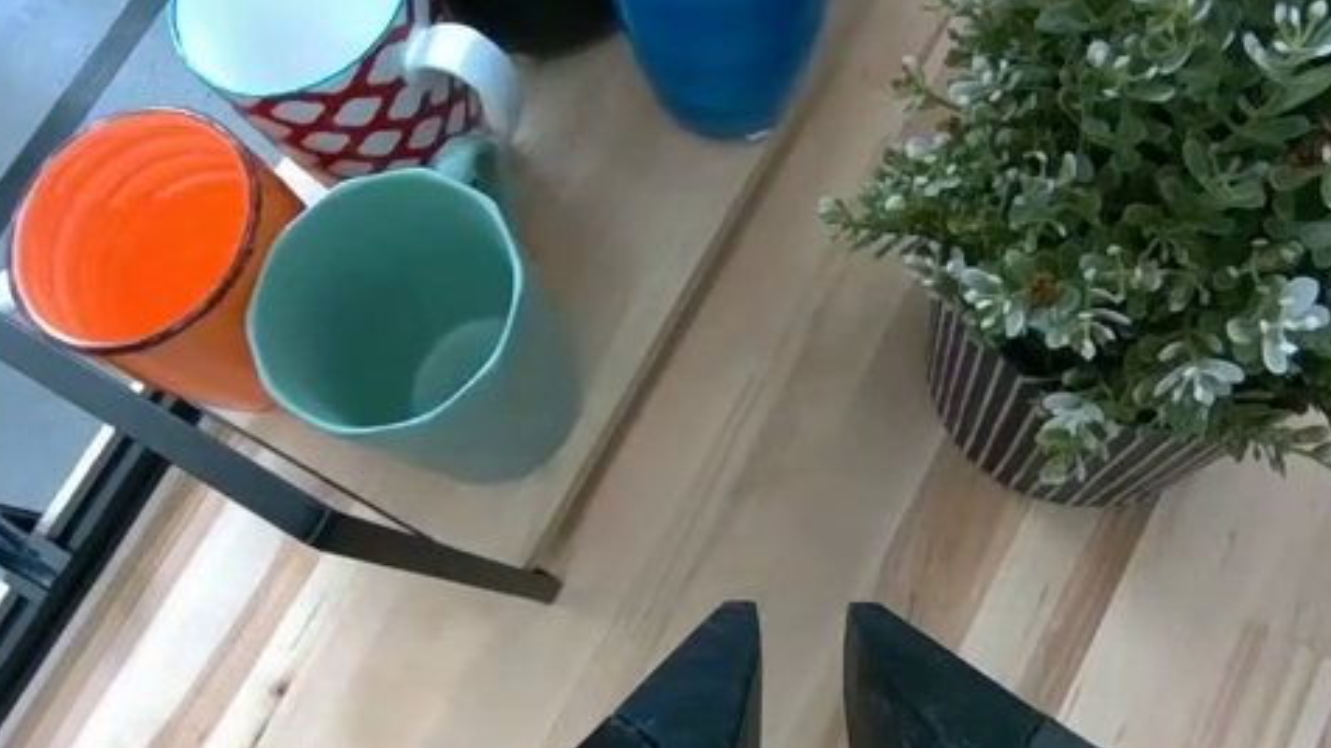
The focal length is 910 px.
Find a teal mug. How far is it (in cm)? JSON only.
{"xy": [402, 329], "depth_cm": 34.3}
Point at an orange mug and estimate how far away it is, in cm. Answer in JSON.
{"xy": [138, 242], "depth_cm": 30.5}
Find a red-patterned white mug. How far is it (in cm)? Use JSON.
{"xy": [320, 43], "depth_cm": 29.1}
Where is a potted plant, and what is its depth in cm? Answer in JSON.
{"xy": [1203, 228], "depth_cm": 19.9}
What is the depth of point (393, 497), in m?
0.368
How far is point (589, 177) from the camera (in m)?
0.390
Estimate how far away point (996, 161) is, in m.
0.223
